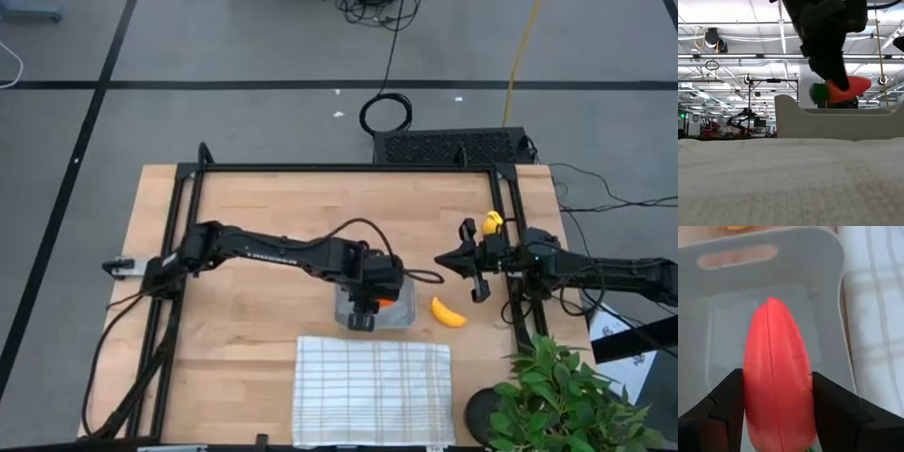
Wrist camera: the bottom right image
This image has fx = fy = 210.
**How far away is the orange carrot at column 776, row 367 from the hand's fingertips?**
2.5 centimeters, roughly.

